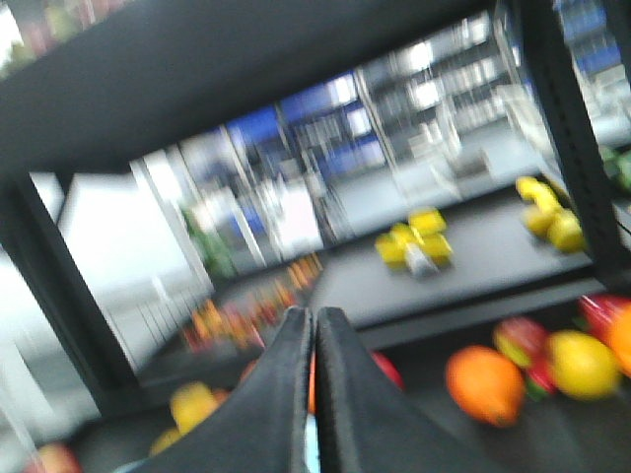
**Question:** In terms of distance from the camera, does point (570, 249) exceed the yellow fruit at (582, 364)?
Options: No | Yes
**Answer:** Yes

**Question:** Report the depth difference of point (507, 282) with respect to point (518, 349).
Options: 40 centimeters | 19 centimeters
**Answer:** 19 centimeters

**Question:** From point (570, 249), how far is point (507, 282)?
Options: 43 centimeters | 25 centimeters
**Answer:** 25 centimeters

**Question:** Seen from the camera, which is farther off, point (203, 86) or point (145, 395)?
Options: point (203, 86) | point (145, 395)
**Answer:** point (145, 395)

